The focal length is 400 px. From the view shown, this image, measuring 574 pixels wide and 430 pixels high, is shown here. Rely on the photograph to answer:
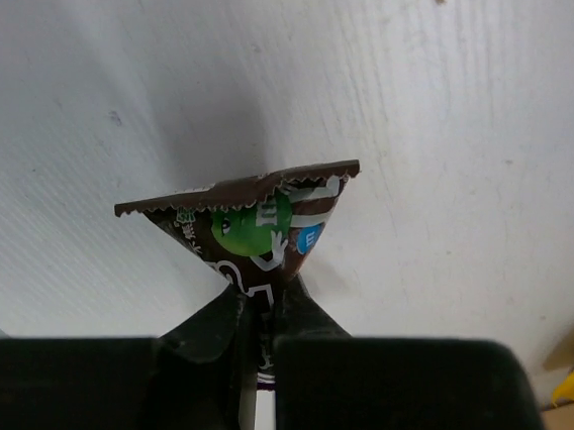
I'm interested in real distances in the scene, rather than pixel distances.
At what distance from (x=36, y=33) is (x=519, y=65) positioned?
14.6 centimetres

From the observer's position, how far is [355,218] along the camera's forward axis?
0.524ft

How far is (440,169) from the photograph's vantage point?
0.150 meters

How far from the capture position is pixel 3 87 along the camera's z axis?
116 millimetres

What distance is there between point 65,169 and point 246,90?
0.067 m

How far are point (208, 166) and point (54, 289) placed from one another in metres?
0.088

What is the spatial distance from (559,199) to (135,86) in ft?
0.557

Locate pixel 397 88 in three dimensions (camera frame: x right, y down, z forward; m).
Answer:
(0.036, -0.041, 0.130)

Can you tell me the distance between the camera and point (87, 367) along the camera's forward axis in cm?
3.2

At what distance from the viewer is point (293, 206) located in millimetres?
101

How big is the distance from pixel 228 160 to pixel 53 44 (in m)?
0.060

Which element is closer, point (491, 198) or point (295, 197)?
point (295, 197)

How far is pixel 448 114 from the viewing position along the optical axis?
5.41 inches

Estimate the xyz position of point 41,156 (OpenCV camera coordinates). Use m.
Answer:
(-0.080, -0.019, 0.130)

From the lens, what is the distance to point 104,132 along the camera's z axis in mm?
127

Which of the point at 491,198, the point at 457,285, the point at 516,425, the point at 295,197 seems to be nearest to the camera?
the point at 516,425

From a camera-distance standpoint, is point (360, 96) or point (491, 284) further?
point (491, 284)

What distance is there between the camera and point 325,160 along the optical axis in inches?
5.62

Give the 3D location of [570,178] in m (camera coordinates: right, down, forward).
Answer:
(0.115, -0.015, 0.160)

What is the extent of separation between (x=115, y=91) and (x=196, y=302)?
0.096 metres

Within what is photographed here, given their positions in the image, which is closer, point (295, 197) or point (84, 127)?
point (295, 197)

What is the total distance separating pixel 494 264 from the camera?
0.608 ft

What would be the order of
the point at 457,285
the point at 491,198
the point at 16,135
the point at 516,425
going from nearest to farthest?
the point at 516,425, the point at 16,135, the point at 491,198, the point at 457,285
